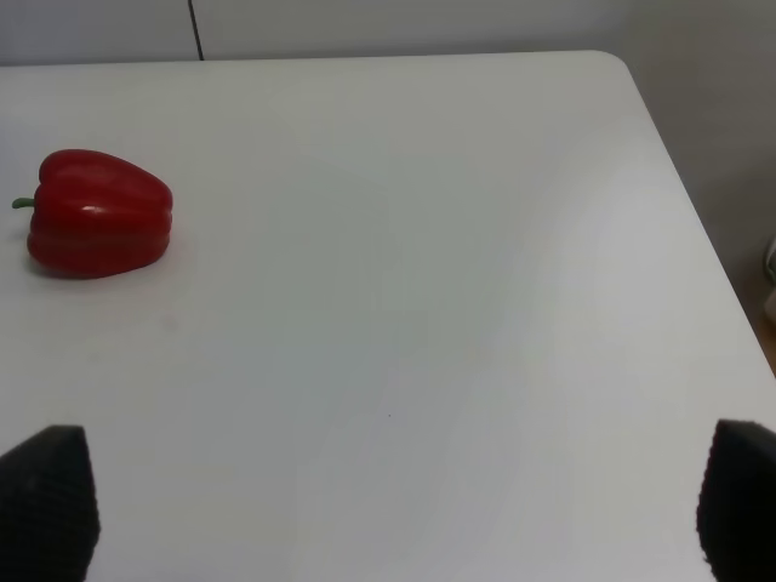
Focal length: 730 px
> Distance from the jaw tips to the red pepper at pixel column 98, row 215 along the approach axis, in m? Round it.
Only counting the approach direction, the red pepper at pixel column 98, row 215 is forward of the fingertip plane by 0.34 meters.
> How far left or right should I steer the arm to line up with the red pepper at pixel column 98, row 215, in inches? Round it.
The lateral move that lines the hand up with the red pepper at pixel column 98, row 215 is 7 inches left.
